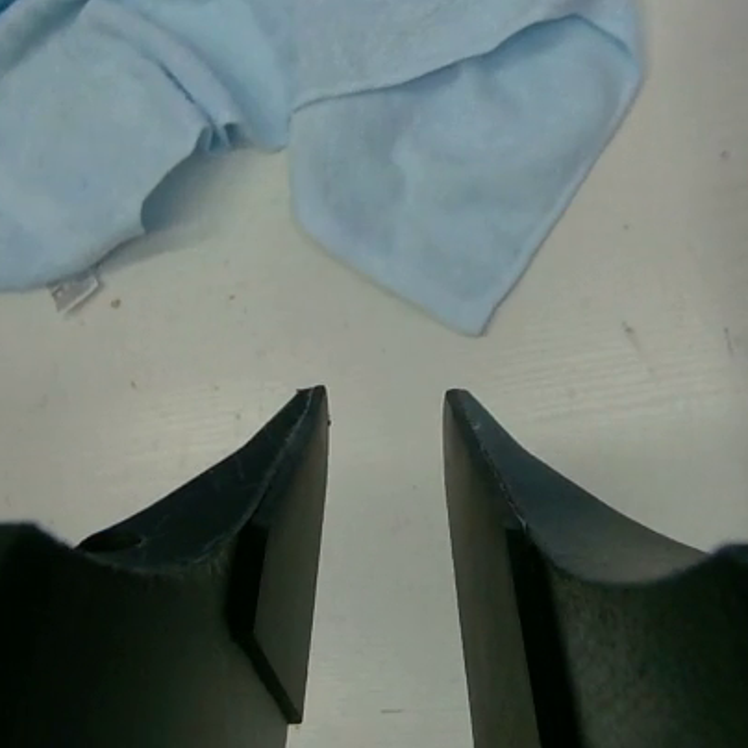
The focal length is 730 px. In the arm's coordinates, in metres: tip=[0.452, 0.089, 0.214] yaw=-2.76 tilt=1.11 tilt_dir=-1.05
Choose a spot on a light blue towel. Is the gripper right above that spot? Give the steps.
Light blue towel: pixel (410, 24)
Where the gripper would land: (506, 443)
Gap right in the image ≈ -0.036 m
Gap up in the image ≈ 0.202 m
Image right, in the arm's axes = (cos(yaw), sin(yaw)) = (cos(-2.76), sin(-2.76)) = (-0.928, -0.372)
Image up, in the arm's axes = (-sin(yaw), cos(yaw)) = (0.372, -0.928)
Move = gap right × image right + gap up × image up = -0.036 × (-0.928, -0.372) + 0.202 × (0.372, -0.928) = (0.109, -0.174) m
Target = tip + move = (0.452, 0.089) + (0.109, -0.174) = (0.561, -0.085) m
Distance to move = √(0.109² + (-0.174)²) = 0.205 m
Lined up (within 0.02 m)? 0.205 ≥ 0.02, so no
